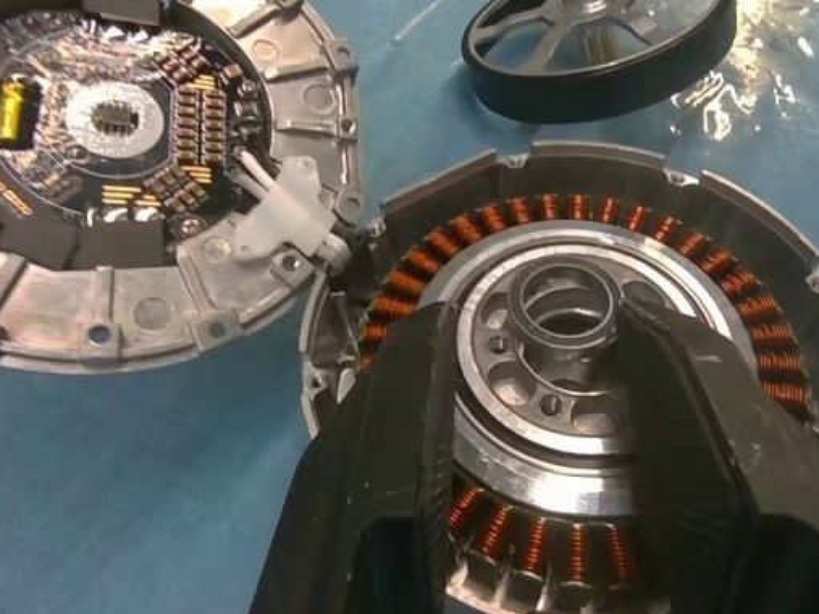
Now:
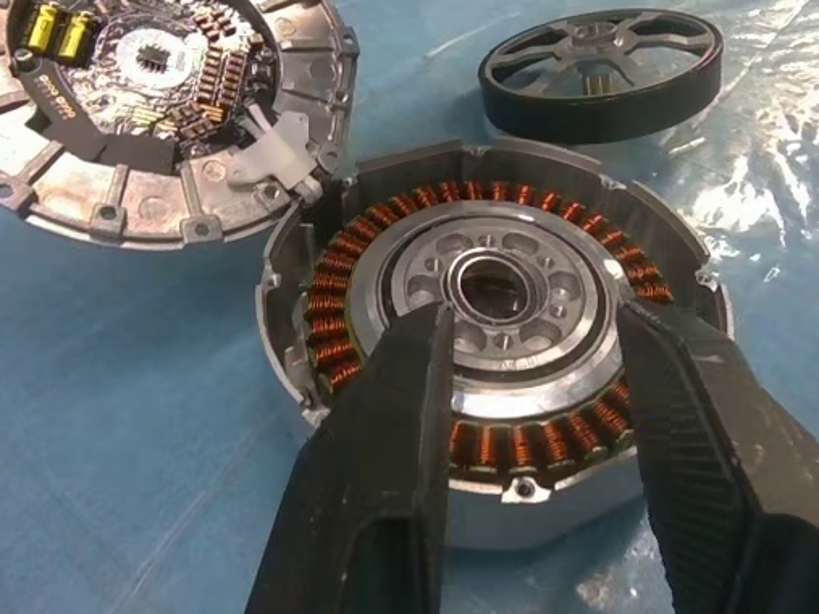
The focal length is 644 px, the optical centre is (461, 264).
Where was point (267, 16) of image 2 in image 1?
[242, 42]
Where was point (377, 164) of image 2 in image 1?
[403, 200]
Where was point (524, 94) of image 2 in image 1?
[524, 74]
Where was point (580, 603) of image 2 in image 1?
out of view
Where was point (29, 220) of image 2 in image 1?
[2, 363]
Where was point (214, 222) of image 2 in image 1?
[229, 316]
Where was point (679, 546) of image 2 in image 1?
on the gripper
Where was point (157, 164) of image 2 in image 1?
[145, 254]
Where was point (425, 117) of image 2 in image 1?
[416, 112]
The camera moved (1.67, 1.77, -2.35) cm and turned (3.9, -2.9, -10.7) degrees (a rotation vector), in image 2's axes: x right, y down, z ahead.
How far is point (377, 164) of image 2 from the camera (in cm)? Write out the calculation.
Match in image 1: (403, 200)
Lens distortion: small
Corrected for the turn = (403, 200) rotated by (-3.9, 2.9, 10.7) degrees = (444, 237)
Parallax in y = 237 - 164 = 73 px
Pixels from centre = 237 - 264 = -27 px
Depth = (focal length × move down - pixels from centre × move ahead) / parallax = (644 × 1.77 - (-27) × (-2.35)) / 73 = (1139.88 - 63.45) / 73 = 1076.43 / 73 = 14.7 cm
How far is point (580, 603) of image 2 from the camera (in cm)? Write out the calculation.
Match in image 1: out of view, so can't triangulate
Depth ≈ 12.5 cm
